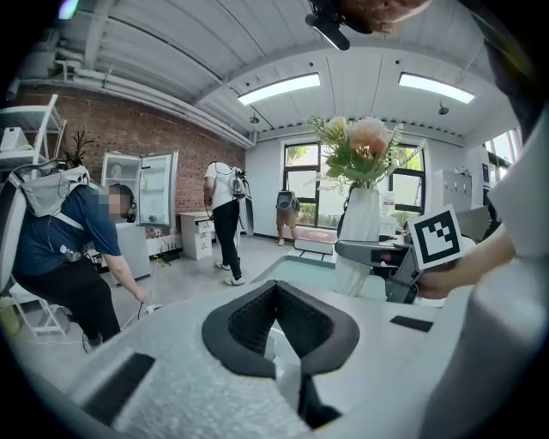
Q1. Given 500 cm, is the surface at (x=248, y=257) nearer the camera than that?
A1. Yes

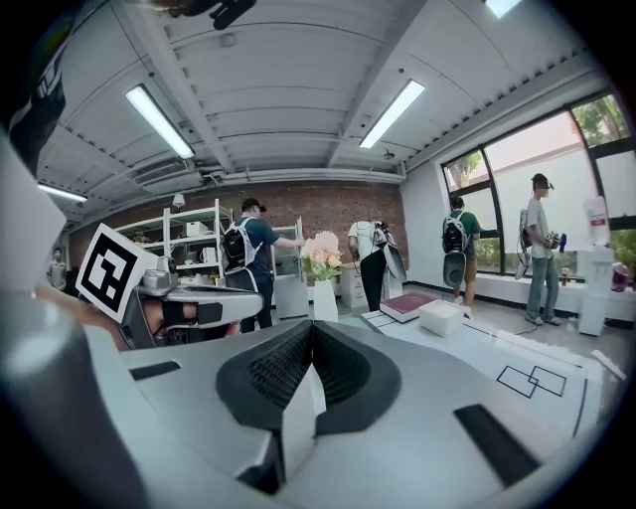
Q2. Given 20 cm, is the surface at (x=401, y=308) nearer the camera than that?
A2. No

